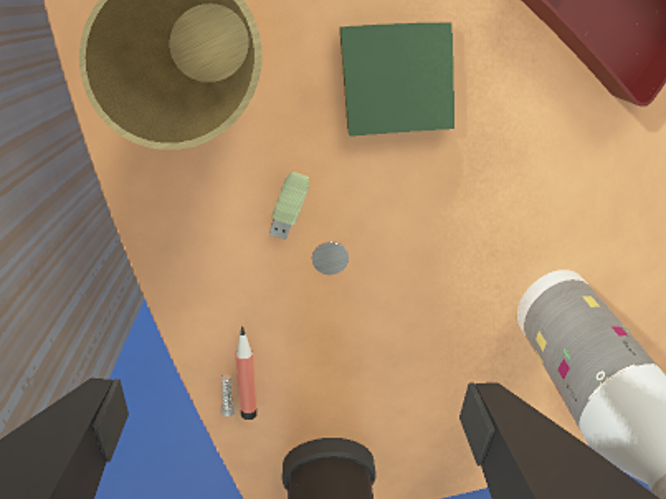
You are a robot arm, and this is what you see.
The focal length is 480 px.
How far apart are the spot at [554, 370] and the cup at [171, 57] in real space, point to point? Best guess: 320 millimeters.
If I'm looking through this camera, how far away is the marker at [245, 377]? Approximately 363 millimeters.
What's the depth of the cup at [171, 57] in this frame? 258 millimeters, roughly.
